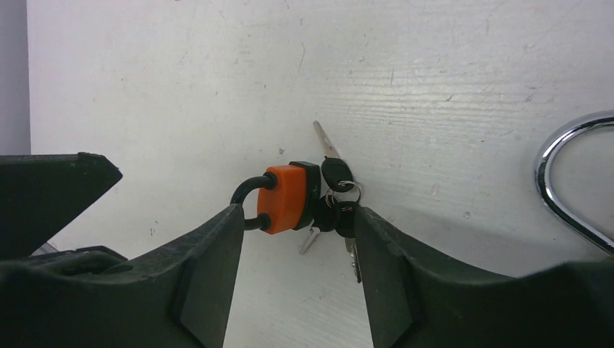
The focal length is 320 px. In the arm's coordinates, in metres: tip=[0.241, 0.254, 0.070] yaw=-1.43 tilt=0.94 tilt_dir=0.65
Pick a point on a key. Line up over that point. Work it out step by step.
Key: pixel (335, 170)
Going straight down, the gripper lands at: (298, 212)
Gap right in the image ≈ -0.013 m (measured parallel to the ground, though from here the point appears right of the landing spot)
Gap up in the image ≈ 0.015 m
Image right, in the arm's axes = (cos(yaw), sin(yaw)) = (cos(-1.43), sin(-1.43)) = (0.140, -0.990)
Image up, in the arm's axes = (-sin(yaw), cos(yaw)) = (0.990, 0.140)
Move = gap right · image right + gap up · image up = -0.013 · (0.140, -0.990) + 0.015 · (0.990, 0.140) = (0.013, 0.015) m
Goal = tip + move = (0.241, 0.254) + (0.013, 0.015) = (0.254, 0.269) m
Distance to move = √(0.013² + 0.015²) = 0.01985 m
Lined up to begin with (within 0.02 m)? 0.01985 < 0.02, so yes
